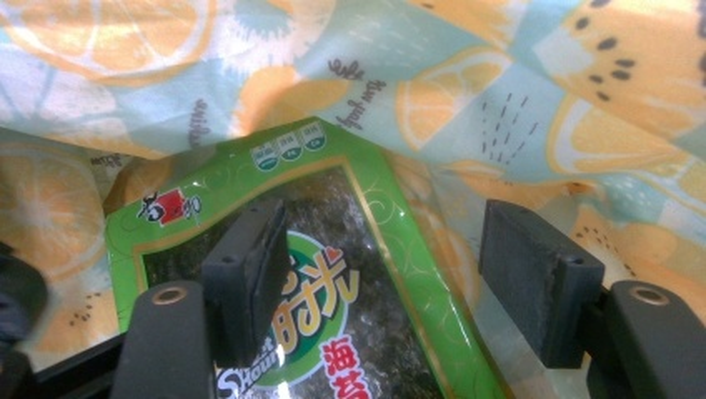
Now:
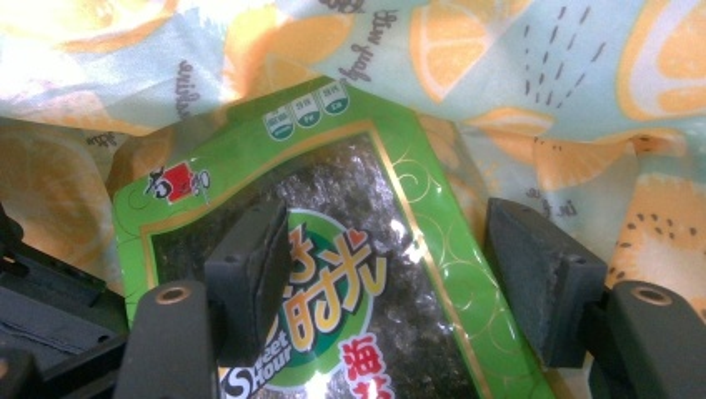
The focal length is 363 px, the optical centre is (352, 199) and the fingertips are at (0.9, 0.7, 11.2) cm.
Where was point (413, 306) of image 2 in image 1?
[382, 310]
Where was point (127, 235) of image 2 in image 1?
[119, 255]
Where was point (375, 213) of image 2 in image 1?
[349, 233]
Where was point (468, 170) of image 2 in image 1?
[431, 201]
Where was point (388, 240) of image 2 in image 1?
[360, 255]
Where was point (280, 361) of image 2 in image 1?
[267, 364]
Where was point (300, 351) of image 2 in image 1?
[286, 353]
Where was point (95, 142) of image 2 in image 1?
[102, 162]
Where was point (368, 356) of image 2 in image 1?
[345, 354]
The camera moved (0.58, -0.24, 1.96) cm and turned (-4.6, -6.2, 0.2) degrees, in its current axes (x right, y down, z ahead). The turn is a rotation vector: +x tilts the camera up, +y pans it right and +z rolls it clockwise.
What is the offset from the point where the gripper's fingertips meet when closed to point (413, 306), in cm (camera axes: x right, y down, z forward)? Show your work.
In image 1: (382, 310)
Lens distortion: small
With the camera's turn undone = (382, 310) rotated by (4.6, 6.2, -0.2) degrees = (421, 280)
Parallax in y = 280 - 306 = -26 px
Pixels from centre = 280 - 199 = 81 px
Depth = (focal length × move down - pixels from centre × move ahead) / parallax = (363 × (-0.24) - 81 × 1.96) / (-26) = (-87.12 - 158.76) / (-26) = -245.88 / (-26) = 9.5 cm
Right of the camera = (x - centre x) × depth / focal length = (413 - 352) × 9.5 / 363 = 1.6 cm
Down from the camera = (y - centre y) × depth / focal length = (306 - 199) × 9.5 / 363 = 2.8 cm
From the fingertips = (right, down, depth) - fingertips = (1.6, 2.8, 9.5) - (0.9, 0.7, 11.2) = (0.7, 2.1, -1.7) cm
Would closing now pinch that exact spot? maybe
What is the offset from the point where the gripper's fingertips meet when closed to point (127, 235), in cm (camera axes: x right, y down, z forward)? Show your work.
In image 1: (119, 255)
Lens distortion: small
With the camera's turn undone = (119, 255) rotated by (4.6, 6.2, -0.2) degrees = (173, 224)
Parallax in x = 173 - 127 = 46 px
Pixels from centre = 173 - 352 = -179 px
Depth = (focal length × move right - pixels from centre × move ahead) / parallax = (363 × 0.58 - (-179) × 1.96) / 46 = (210.54 - (-350.84)) / 46 = 561.38 / 46 = 12.2 cm
Right of the camera = (x - centre x) × depth / focal length = (127 - 352) × 12.2 / 363 = -7.6 cm
Down from the camera = (y - centre y) × depth / focal length = (235 - 199) × 12.2 / 363 = 1.2 cm
From the fingertips = (right, down, depth) - fingertips = (-7.6, 1.2, 12.2) - (0.9, 0.7, 11.2) = (-8.5, 0.5, 1.0) cm
Would closing now pinch that exact spot? no
